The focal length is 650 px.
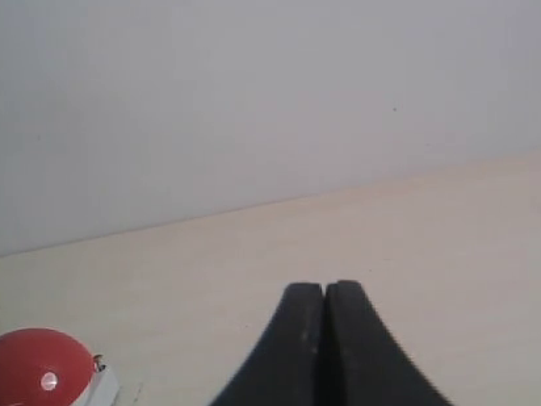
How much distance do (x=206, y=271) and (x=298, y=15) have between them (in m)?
0.266

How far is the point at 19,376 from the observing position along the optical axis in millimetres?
431

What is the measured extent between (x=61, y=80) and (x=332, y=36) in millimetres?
284

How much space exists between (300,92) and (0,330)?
14.17 inches

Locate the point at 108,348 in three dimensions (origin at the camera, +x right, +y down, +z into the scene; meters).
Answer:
(-0.131, 0.117, 0.552)

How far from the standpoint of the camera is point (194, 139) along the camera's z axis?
70.2cm

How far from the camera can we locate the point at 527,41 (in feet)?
2.097

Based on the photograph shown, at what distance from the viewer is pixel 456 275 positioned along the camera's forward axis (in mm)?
527

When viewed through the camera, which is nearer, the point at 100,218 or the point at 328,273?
the point at 328,273

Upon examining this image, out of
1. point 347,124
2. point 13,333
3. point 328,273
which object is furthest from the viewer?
point 347,124

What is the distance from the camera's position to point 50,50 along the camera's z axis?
66.5 centimetres

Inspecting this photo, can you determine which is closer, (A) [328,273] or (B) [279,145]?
(A) [328,273]

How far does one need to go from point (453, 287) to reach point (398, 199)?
0.568 feet

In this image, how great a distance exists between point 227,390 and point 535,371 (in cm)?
38.4

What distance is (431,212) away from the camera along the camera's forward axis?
2.067 ft

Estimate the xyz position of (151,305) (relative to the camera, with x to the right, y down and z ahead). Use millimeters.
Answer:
(-105, 90, 597)

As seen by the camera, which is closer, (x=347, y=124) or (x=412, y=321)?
(x=412, y=321)

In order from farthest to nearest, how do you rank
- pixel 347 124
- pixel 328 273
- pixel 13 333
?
pixel 347 124 > pixel 328 273 > pixel 13 333

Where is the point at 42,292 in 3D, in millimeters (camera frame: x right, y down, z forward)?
(-222, 86, 666)

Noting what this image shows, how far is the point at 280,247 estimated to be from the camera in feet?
2.086

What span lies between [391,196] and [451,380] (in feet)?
0.932

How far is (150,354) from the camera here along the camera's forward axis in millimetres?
533

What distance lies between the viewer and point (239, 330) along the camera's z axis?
531 mm
